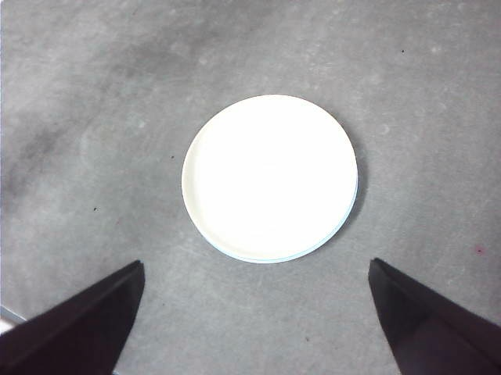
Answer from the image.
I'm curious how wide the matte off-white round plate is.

I'd say 0.204 metres.

